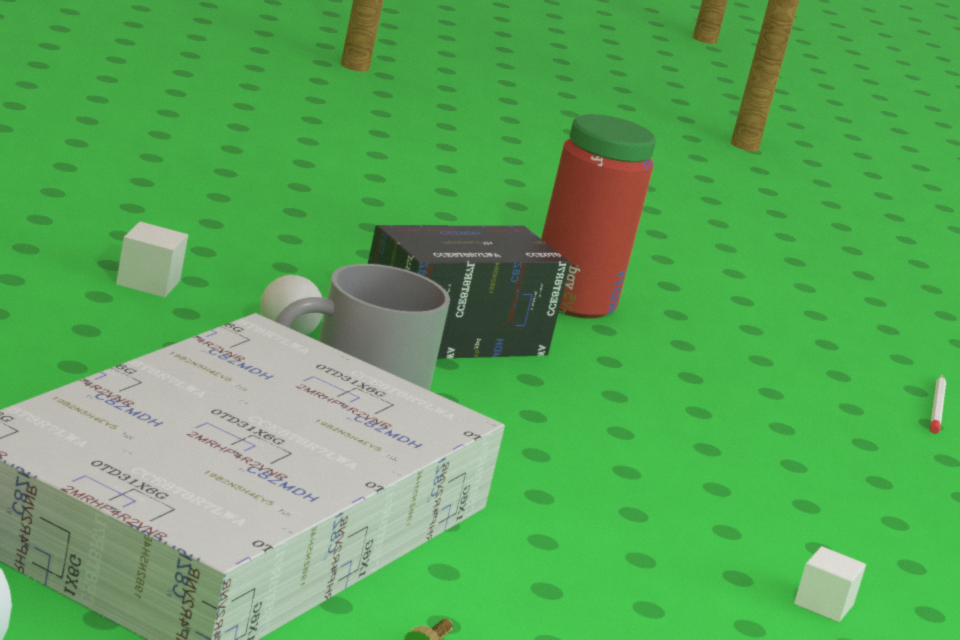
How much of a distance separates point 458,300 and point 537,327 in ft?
0.240

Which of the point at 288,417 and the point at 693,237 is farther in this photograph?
the point at 693,237

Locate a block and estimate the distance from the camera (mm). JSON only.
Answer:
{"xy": [829, 584], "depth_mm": 1367}

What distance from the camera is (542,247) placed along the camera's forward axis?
1.640 m

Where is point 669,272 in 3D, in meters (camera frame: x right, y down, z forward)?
(0.151, -0.038, 1.867)

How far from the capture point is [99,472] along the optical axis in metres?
1.222

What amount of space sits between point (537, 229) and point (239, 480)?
2.259 ft

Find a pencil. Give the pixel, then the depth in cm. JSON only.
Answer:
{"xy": [938, 405], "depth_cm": 170.7}

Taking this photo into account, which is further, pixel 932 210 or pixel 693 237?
pixel 932 210

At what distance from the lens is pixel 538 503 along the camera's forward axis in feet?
4.696

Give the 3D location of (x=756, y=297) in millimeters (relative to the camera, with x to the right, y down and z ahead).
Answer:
(219, -18, 1857)

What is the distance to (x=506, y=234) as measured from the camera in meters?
1.648

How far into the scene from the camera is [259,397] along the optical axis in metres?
1.349

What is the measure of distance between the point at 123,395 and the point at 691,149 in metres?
0.989

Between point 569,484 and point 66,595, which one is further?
point 569,484

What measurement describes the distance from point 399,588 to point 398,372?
0.212m

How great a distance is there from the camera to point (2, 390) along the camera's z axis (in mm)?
1417

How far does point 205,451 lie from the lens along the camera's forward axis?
1.271 m

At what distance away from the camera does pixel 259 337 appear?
1428mm
